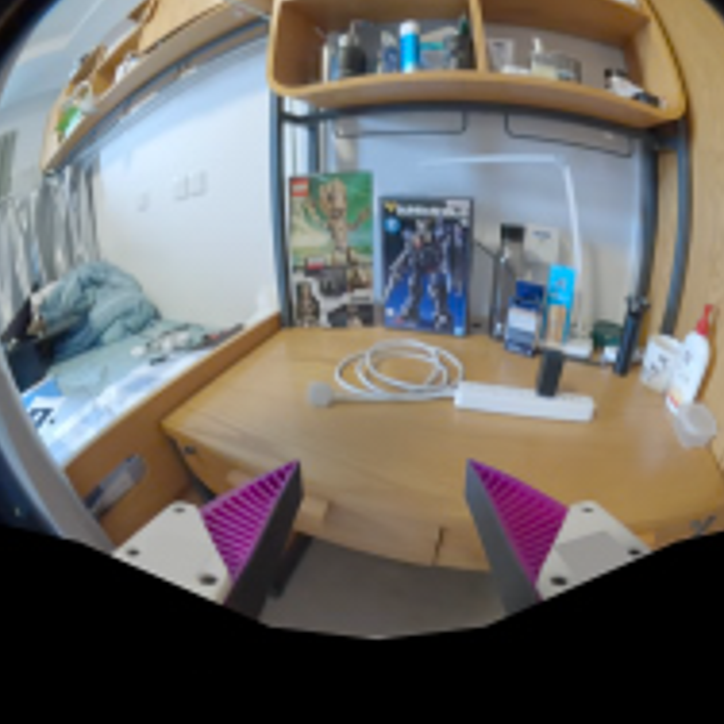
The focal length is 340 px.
pixel <294, 294> vs the poster at <425, 259> farther: Pixel <294, 294>
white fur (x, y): Not in this picture
farther one between pixel <259, 105> and the white power strip: Pixel <259, 105>
pixel <598, 117> → pixel <159, 410> length: 100.1 cm
lens-to-black charger distance: 43.8 cm
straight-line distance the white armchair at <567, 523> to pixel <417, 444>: No white armchair in this image
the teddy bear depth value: Can't see any teddy bear
pixel <248, 452> depth estimate: 43.0 cm
